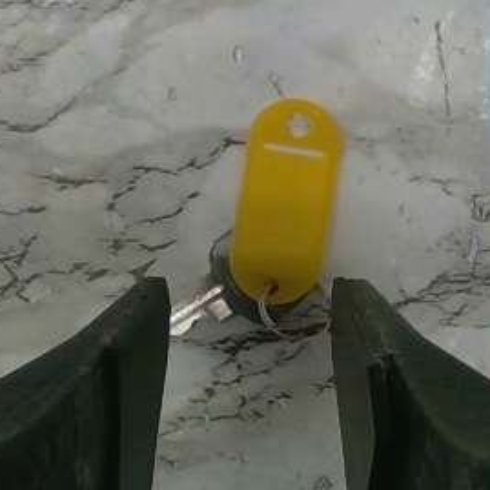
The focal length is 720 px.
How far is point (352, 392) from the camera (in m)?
0.11
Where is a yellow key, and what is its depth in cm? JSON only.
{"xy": [281, 235], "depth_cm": 17.2}
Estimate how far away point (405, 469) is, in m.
0.07
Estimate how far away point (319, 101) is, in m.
0.17
